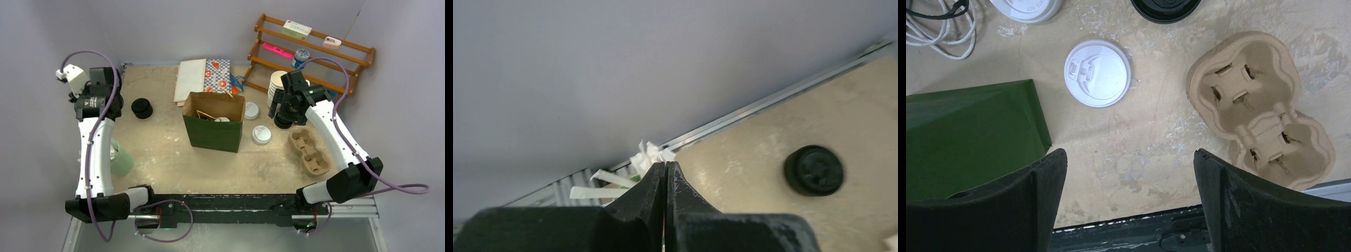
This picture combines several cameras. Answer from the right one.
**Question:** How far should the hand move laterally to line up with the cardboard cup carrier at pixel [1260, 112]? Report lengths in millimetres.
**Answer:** Best guess: 148 mm to the right.

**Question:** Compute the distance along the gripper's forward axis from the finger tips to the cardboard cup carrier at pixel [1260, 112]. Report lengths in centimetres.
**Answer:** About 9.5 cm.

